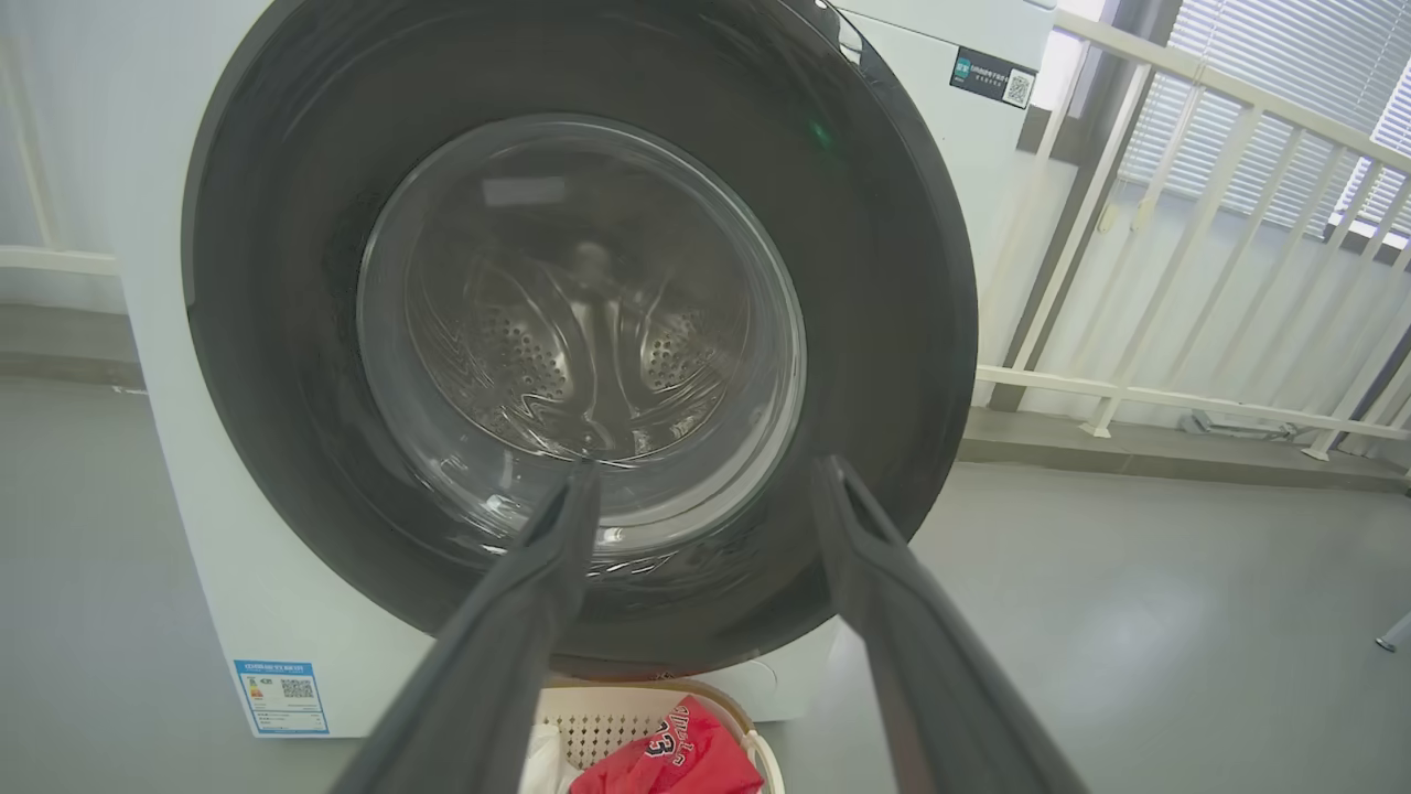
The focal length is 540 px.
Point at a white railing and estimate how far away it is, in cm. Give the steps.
Pixel: (1124, 393)
Edge pixels: (1189, 408), (1267, 92)
Size in the image = √((1267 - 1189)² + (408 - 92)²) = 325 px
True size ≈ 95.3 cm
Depth = focal length · true size / size in the image = 540 · 95.3 / 325 = 158.3 cm
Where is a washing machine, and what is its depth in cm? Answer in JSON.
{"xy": [531, 235], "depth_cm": 43.5}
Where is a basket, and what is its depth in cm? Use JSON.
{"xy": [604, 715], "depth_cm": 59.4}
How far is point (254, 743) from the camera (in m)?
0.558
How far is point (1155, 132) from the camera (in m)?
1.399
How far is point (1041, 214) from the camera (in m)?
1.480
